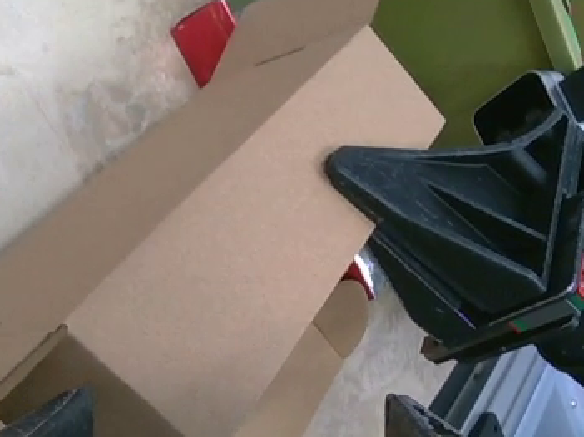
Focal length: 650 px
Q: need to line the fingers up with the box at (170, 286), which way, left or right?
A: Left!
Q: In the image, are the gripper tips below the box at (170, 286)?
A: Yes.
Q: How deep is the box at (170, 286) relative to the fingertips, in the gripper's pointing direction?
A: I'd say 3.7 centimetres.
